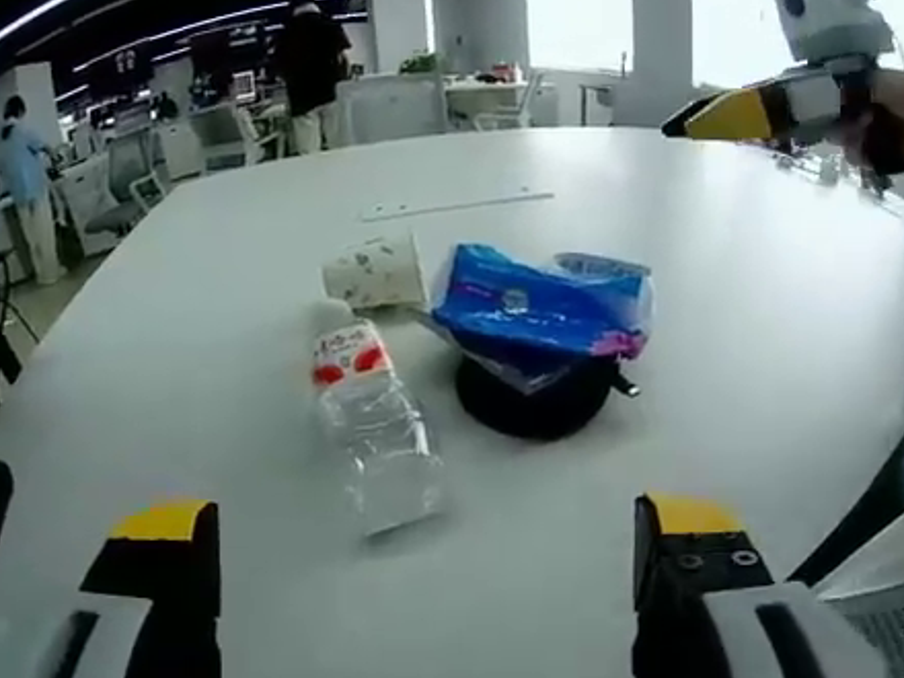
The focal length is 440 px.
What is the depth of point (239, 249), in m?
0.54
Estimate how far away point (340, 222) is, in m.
0.59
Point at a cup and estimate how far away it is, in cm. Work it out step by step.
Location: (379, 272)
Edges: (367, 240), (377, 307)
Apparent size = √((377 − 367)² + (307 − 240)²) = 68 px
Physical size ≈ 5.7 cm
Distance = focal length × physical size / apparent size = 440 × 5.7 / 68 = 36.9 cm
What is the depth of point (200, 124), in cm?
240.4
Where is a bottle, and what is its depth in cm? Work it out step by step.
Location: (374, 422)
Edges: (324, 428), (411, 396)
Apparent size = √((411 − 324)² + (428 − 396)²) = 93 px
Physical size ≈ 4.9 cm
Distance = focal length × physical size / apparent size = 440 × 4.9 / 93 = 23.2 cm
